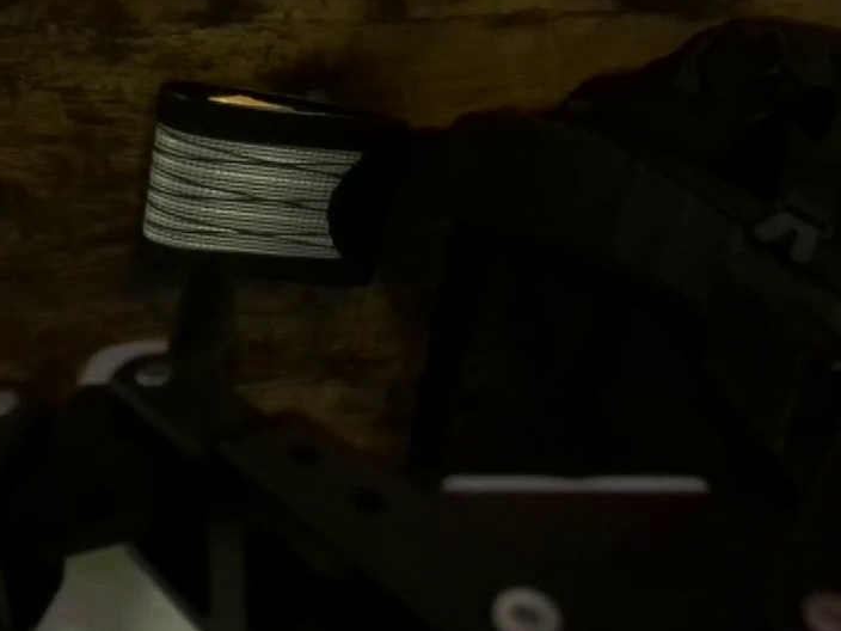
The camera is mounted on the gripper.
To set a cup down as far from the wallet as possible, which side of the image should it go on, left or right?
[1] left [2] right
2
Assuming x increases rightward, does the wallet have a larger x-coordinate than the image's centre pixel?
[1] yes [2] no
2
